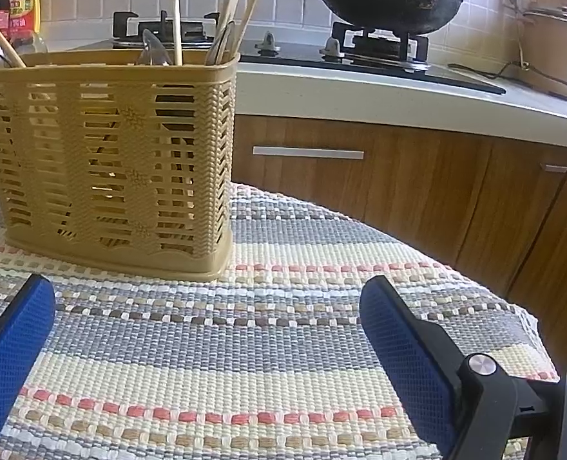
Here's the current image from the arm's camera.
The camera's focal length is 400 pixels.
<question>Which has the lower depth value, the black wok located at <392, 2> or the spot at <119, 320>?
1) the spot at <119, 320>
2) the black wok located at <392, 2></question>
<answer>1</answer>
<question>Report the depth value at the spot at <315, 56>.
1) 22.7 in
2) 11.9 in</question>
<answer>1</answer>
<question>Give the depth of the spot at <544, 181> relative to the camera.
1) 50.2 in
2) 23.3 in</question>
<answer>2</answer>
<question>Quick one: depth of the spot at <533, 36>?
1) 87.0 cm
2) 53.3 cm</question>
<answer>1</answer>
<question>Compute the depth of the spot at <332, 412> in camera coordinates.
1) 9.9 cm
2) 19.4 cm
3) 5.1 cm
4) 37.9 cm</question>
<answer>2</answer>
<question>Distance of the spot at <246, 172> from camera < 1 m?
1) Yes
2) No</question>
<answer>1</answer>
